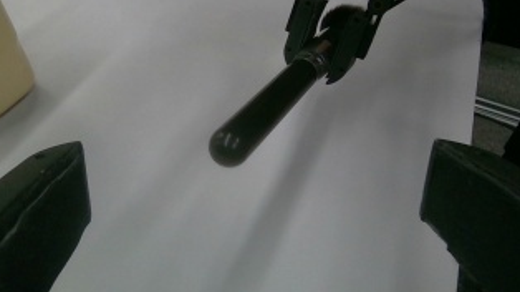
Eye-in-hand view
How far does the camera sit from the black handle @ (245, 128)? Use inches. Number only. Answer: 5.5
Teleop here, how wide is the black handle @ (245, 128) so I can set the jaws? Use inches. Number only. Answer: 0.6
